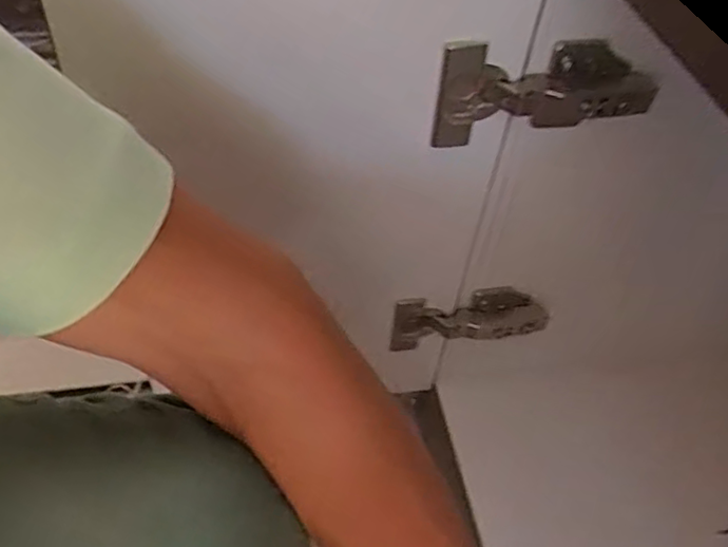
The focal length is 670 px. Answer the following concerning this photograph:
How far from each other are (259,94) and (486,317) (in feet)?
0.796

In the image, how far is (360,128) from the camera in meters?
0.427

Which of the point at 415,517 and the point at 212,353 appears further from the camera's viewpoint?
the point at 415,517

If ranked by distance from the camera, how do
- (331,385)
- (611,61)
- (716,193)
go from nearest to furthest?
(331,385) → (611,61) → (716,193)

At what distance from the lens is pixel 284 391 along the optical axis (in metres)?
0.229

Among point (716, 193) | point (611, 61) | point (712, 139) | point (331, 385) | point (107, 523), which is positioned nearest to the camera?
point (107, 523)

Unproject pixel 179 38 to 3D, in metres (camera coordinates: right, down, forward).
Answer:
(-0.112, -0.142, 0.406)

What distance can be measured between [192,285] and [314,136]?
24.4 centimetres

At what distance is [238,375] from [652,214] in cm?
41.9

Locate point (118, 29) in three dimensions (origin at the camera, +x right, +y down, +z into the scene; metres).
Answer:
(-0.156, -0.155, 0.425)

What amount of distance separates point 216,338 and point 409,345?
1.081 feet

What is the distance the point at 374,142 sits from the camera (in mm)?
430

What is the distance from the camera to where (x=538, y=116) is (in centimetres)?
38.8

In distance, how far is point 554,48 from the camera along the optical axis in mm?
376

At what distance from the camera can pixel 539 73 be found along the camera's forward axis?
0.385 meters

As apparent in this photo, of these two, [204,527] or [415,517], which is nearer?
[204,527]

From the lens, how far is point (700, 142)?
450 millimetres

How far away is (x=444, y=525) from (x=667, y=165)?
32.4 cm

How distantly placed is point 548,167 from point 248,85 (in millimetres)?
210

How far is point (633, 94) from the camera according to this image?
0.378 meters

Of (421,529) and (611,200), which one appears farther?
(611,200)

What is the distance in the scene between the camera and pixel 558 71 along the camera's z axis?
0.383 meters

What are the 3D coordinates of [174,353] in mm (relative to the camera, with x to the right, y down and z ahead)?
(-63, 27, 225)
